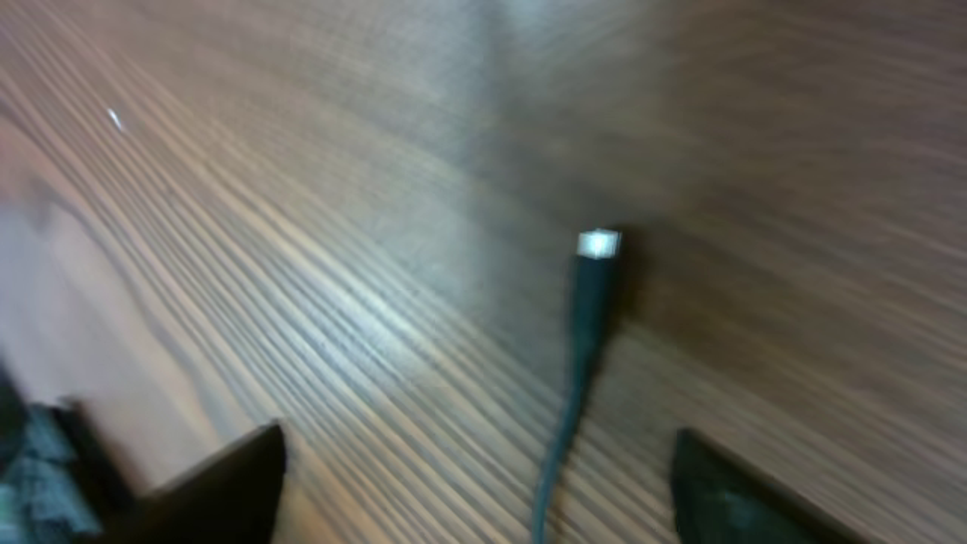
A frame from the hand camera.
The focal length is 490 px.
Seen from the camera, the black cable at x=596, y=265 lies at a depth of 12.8 centimeters.
